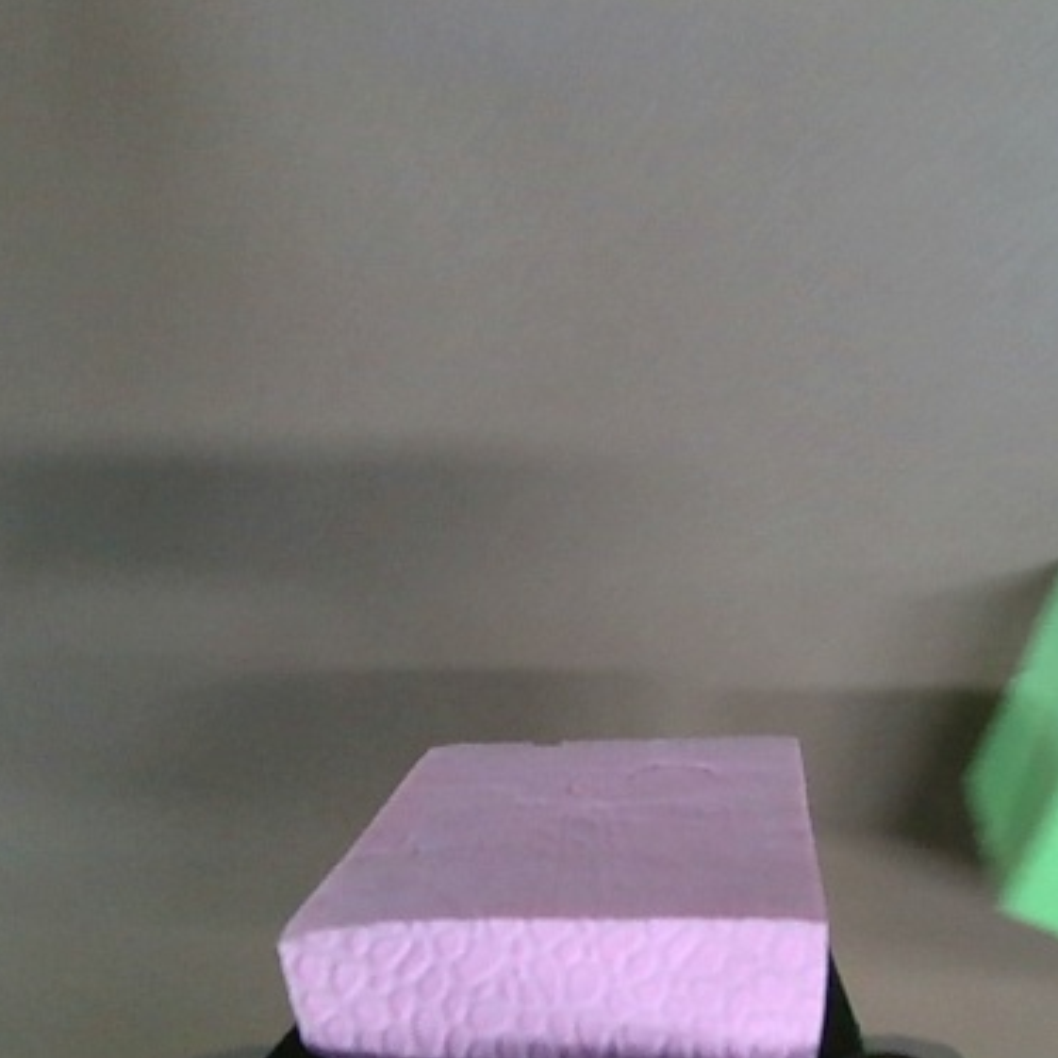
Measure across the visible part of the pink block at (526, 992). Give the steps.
Actual size ≈ 5.7 cm
Endpoints: (292, 992), (824, 992)
Size in the image = 824 - 292 = 532 px
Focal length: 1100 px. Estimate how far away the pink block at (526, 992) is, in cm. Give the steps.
Distance from the camera = focal length × actual size / size in the image = 1100 × 5.7 / 532 = 11.8 cm
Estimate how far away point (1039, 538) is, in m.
0.244
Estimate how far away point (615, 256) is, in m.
0.242
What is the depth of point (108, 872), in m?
0.289
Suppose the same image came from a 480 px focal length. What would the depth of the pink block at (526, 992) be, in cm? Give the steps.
Distance from the camera = focal length × actual size / size in the image = 480 × 5.7 / 532 = 5.1 cm
